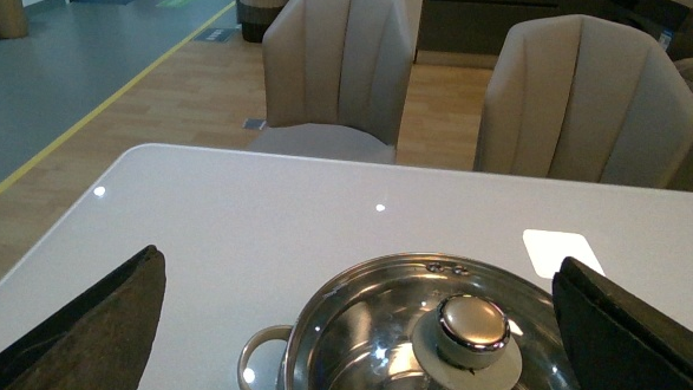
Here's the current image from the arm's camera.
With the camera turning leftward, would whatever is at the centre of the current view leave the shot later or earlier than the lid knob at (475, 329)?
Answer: later
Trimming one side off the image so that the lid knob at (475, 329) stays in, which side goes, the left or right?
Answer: left
